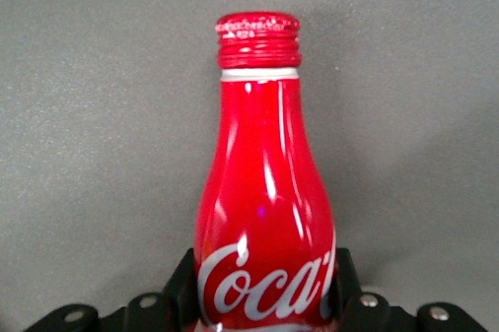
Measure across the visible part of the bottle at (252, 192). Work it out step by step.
Physical size ≈ 4.0 cm
Endpoints: (203, 192), (324, 192)
Size in the image = 324 - 203 = 121 px
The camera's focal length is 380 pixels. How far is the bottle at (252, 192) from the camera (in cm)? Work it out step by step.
Distance = focal length · physical size / size in the image = 380 · 4.0 / 121 = 12.6 cm
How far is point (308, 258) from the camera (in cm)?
11.8
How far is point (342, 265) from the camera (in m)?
0.132
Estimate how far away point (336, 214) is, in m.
0.164
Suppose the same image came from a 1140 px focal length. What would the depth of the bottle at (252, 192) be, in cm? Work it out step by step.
Distance = focal length · physical size / size in the image = 1140 · 4.0 / 121 = 37.7 cm
